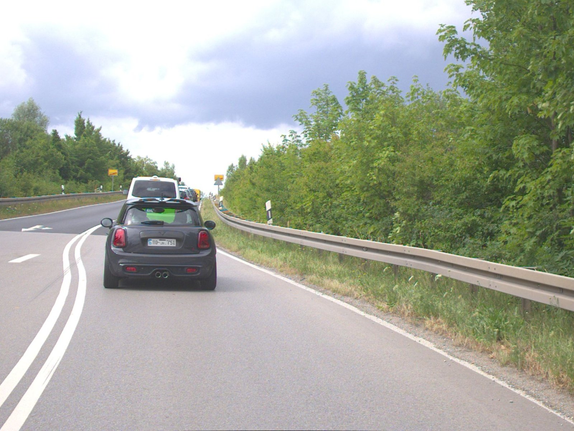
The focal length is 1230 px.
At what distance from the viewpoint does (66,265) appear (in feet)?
77.5

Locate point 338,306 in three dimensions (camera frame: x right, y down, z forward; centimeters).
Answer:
(71, 124, 1684)

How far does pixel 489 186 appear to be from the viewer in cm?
2177

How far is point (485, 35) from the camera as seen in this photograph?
18.9 metres

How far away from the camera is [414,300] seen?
16.7 meters

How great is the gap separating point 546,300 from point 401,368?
6.58 ft

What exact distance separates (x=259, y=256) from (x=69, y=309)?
12.9 m

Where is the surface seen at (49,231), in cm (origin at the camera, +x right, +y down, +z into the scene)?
(-726, 50, 3755)

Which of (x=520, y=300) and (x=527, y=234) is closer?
(x=520, y=300)

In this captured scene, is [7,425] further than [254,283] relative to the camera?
No

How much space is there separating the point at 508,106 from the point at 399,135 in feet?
19.7

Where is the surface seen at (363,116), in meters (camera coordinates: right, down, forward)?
(1.66, -2.14, 26.71)

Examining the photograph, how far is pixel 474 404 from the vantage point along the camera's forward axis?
29.5 ft

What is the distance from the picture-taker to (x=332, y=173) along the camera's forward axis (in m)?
34.3

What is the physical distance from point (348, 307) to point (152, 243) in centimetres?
322

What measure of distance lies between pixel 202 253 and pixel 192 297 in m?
0.74

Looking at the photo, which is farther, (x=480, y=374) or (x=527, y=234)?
(x=527, y=234)

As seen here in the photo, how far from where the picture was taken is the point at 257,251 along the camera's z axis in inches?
1156

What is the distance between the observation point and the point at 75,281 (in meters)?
20.0

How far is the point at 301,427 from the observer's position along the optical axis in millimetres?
8014

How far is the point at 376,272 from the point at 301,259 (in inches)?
193

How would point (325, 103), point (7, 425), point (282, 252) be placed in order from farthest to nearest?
point (325, 103) → point (282, 252) → point (7, 425)

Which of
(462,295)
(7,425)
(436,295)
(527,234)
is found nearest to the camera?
(7,425)
